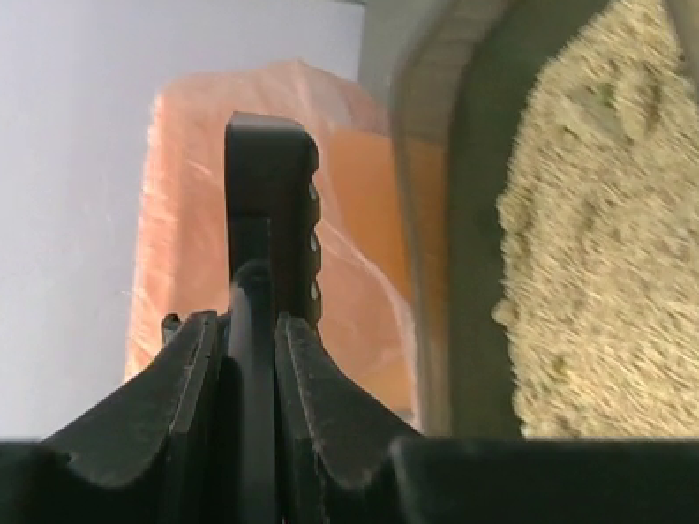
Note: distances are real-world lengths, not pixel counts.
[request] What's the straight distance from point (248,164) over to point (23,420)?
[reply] 776 millimetres
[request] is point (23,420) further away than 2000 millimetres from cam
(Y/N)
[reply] N
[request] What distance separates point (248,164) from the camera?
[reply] 185 millimetres
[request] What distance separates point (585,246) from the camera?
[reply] 394 millimetres
